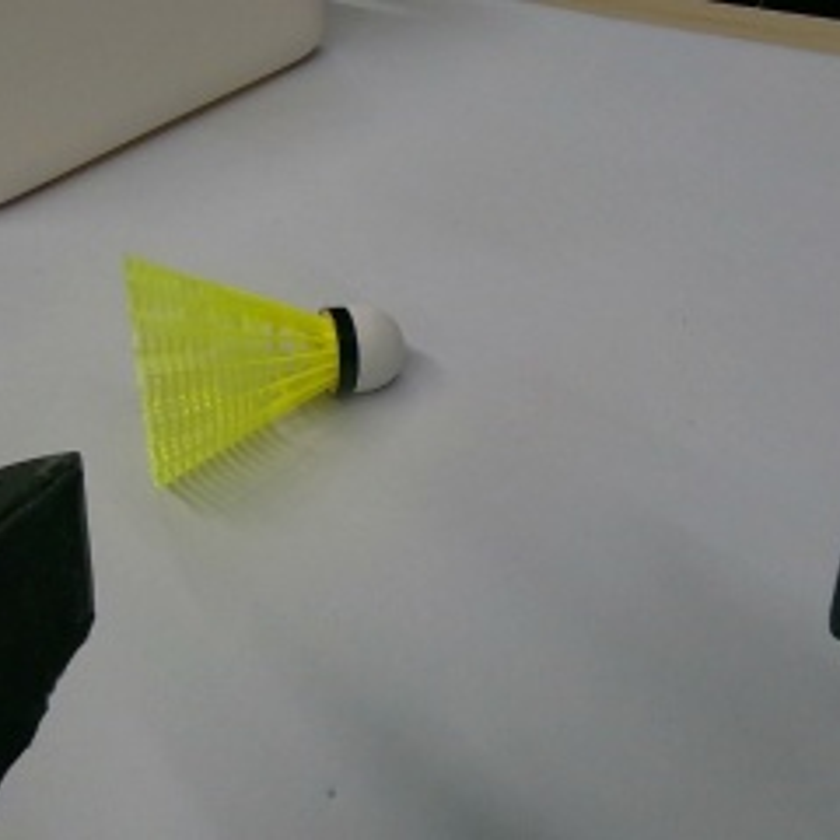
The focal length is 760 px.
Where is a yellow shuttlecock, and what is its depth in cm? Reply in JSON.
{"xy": [243, 355], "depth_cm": 21.0}
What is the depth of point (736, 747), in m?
0.147
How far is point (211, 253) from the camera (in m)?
0.303
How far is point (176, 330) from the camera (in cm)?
20.1
